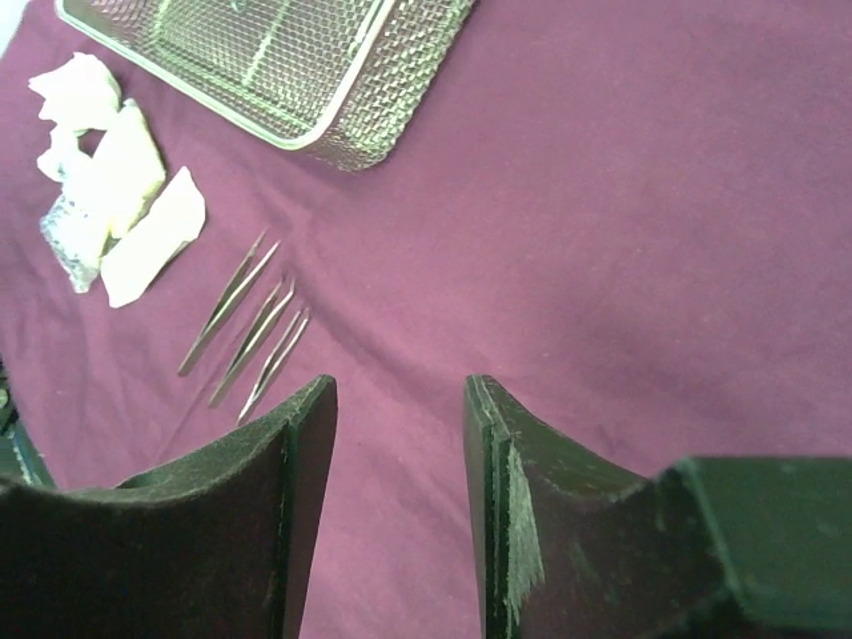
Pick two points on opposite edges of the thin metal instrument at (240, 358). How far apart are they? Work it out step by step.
Actual size ≈ 9.3 cm
Edges: (210, 407), (277, 301)
Size in the image = sqrt((277 - 210)^2 + (407 - 301)^2) = 125 px
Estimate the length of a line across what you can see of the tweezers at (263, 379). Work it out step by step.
Actual size ≈ 9.5 cm
Edges: (237, 423), (307, 309)
Size in the image = sqrt((307 - 237)^2 + (423 - 309)^2) = 134 px
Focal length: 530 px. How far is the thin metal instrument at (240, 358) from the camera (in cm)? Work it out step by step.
Distance from the camera = focal length * actual size / size in the image = 530 * 9.3 / 125 = 39.4 cm
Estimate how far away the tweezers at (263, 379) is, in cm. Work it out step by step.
Distance from the camera = focal length * actual size / size in the image = 530 * 9.5 / 134 = 37.6 cm
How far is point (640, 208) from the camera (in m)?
0.26
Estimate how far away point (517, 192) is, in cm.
29.0
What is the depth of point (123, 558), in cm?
4.6
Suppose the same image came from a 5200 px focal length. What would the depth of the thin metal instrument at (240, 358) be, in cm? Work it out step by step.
Distance from the camera = focal length * actual size / size in the image = 5200 * 9.3 / 125 = 386.9 cm
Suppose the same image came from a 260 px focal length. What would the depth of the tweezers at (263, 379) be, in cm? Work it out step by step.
Distance from the camera = focal length * actual size / size in the image = 260 * 9.5 / 134 = 18.4 cm
